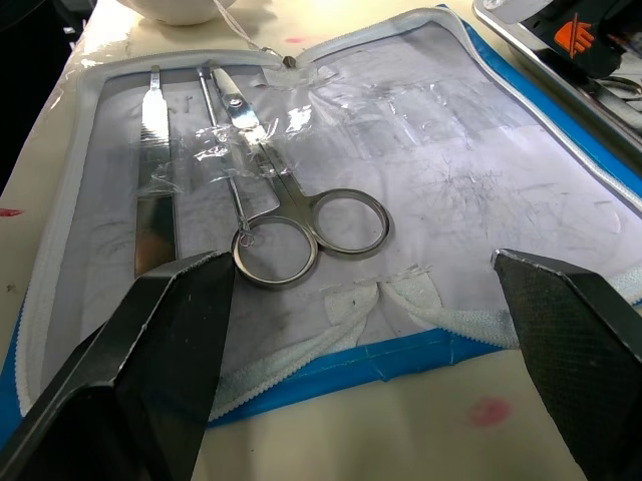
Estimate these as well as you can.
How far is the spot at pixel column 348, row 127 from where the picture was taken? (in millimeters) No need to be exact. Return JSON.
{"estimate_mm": 150}
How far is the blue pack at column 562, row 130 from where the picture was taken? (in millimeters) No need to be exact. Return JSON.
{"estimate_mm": 142}
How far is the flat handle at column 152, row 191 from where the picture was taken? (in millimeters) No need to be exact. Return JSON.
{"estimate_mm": 124}
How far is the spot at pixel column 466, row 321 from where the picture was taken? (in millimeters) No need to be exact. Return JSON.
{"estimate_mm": 96}
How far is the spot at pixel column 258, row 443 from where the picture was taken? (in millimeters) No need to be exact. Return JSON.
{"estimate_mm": 80}
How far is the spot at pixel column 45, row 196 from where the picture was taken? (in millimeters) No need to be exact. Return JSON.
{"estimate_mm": 124}
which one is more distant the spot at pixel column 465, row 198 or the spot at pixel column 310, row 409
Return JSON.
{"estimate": "spot at pixel column 465, row 198"}
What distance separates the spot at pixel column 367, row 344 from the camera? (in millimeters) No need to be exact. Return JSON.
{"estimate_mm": 94}
